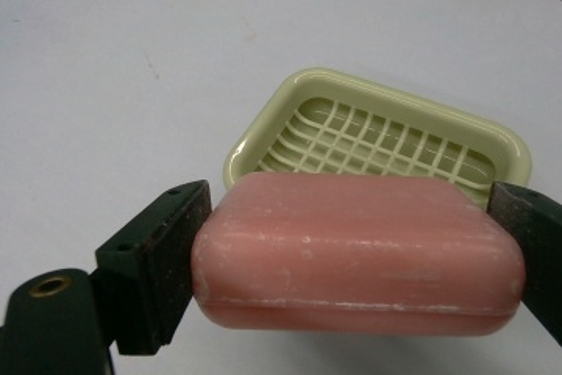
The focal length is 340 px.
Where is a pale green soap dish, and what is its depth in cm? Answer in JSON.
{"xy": [337, 124], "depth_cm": 18.1}
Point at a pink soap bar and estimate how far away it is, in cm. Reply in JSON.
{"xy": [372, 253], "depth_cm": 7.0}
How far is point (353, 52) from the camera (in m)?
0.227
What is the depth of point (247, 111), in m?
0.211
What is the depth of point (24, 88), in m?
0.241
